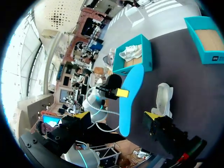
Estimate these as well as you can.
Which has the larger distance to the camera, the spot at column 113, row 149 or the insole at column 131, row 98? Answer: The spot at column 113, row 149 is deeper.
Which is farther away in this picture, the spot at column 120, row 142 or the spot at column 151, row 108? Answer: That would be the spot at column 120, row 142.
Tell me how far it is between the spot at column 120, row 142 and the insole at column 131, row 98. Answer: Approximately 204.1 centimetres.
Find the distance between the spot at column 151, row 108 and the spot at column 113, row 64. Answer: It comes to 55.2 centimetres.
I need to know: is the spot at column 113, row 64 over 110 centimetres from the camera? Write 1 for yes and 0 for no. Answer: 0
What is the distance between the camera and the spot at column 128, row 49? Answer: Estimated at 63.3 centimetres.
